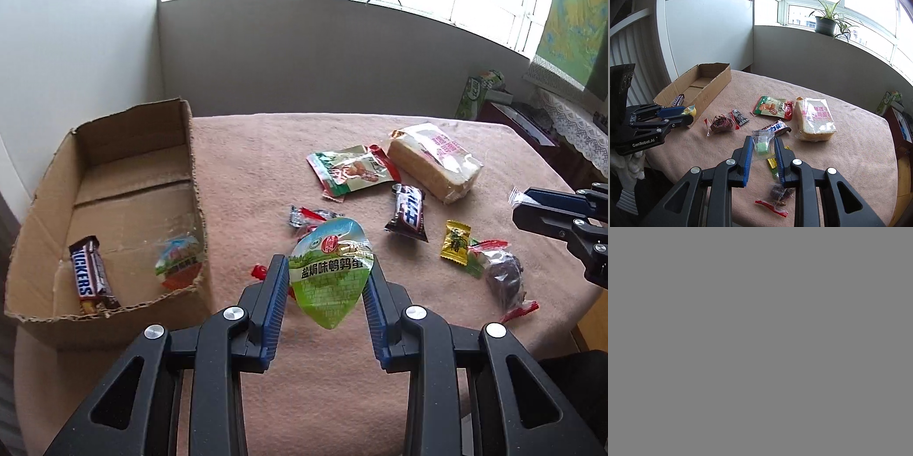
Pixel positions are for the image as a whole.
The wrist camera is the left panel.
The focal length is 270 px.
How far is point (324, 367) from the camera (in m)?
0.15
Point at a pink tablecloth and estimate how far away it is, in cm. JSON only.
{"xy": [259, 173], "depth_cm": 28.6}
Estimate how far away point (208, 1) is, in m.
0.55
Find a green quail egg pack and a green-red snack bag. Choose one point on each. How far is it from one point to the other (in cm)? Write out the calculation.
Green quail egg pack: pixel (330, 274), depth ~ 10.7 cm
Green-red snack bag: pixel (352, 173), depth ~ 29.1 cm
Offset across the image ~ 6.1 cm
Depth offset = 29.1 - 10.7 = 18.4 cm
Distance = sqrt(offset across the image**2 + depth offset**2) = sqrt(6.1**2 + 18.4**2) = 19.4 cm
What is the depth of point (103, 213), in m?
0.21
